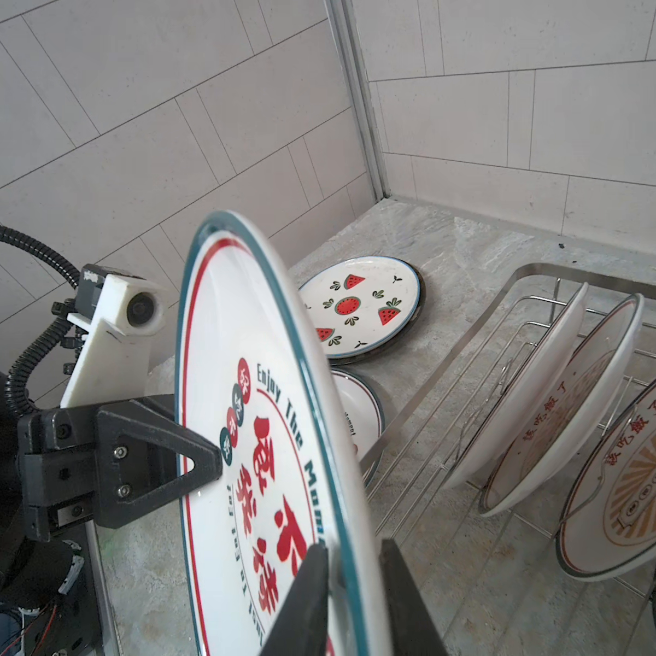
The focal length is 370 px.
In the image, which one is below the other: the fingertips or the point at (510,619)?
The point at (510,619) appears below the fingertips in the image.
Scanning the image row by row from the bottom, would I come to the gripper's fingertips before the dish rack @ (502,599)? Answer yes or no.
No.
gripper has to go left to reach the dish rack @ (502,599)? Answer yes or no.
No.
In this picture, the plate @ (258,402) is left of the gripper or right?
Relative to my fingers, the plate @ (258,402) is on my left.
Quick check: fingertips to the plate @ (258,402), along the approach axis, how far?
The plate @ (258,402) lies ahead of the gripper tips, along the gripper axis, by 6.0 cm.
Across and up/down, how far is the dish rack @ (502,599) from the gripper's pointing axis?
The in-plane displacement from the gripper axis to the dish rack @ (502,599) amounts to 12.8 cm to the right and 20.4 cm down.
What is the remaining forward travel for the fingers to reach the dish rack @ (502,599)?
Projected onto the approach axis, the distance from the fingertips to the dish rack @ (502,599) comes to 11.4 cm.
